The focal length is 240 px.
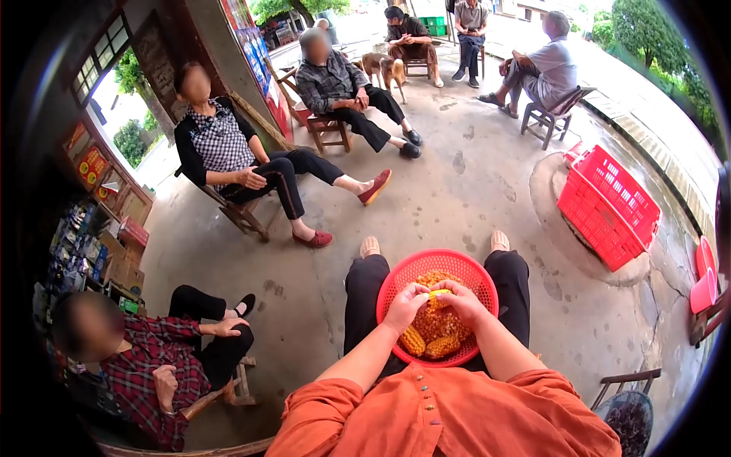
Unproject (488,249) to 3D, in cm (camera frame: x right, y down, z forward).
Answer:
(52.7, 13.5, 104.1)

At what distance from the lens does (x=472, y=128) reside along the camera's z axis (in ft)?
5.635

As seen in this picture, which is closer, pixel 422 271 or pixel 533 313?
pixel 422 271

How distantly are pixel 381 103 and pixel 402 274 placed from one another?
47.27 inches

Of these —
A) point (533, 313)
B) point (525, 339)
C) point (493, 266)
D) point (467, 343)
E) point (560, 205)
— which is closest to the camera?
point (525, 339)

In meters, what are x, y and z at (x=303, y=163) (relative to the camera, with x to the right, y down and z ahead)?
(-0.398, -0.307, 1.169)

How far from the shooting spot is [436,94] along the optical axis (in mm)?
2204

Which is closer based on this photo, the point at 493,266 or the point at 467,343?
the point at 467,343

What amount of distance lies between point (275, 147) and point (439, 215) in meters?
1.280

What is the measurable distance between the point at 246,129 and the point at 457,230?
1.254 metres

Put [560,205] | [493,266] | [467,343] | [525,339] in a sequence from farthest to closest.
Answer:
1. [560,205]
2. [493,266]
3. [467,343]
4. [525,339]

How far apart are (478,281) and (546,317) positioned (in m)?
0.743

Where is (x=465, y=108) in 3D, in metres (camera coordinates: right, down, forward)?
(0.825, -1.087, 1.946)

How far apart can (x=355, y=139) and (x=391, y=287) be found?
4.524 feet

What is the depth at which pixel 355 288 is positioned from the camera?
584mm

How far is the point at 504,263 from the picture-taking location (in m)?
0.573

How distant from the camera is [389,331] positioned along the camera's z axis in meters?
0.458

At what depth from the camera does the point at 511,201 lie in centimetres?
124.0

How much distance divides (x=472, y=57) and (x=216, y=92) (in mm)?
2622

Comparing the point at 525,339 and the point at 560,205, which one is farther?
the point at 560,205

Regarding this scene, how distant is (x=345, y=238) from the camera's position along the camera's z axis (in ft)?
4.098

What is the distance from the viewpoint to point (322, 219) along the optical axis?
134.5 centimetres

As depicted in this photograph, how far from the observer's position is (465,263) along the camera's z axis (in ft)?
1.973
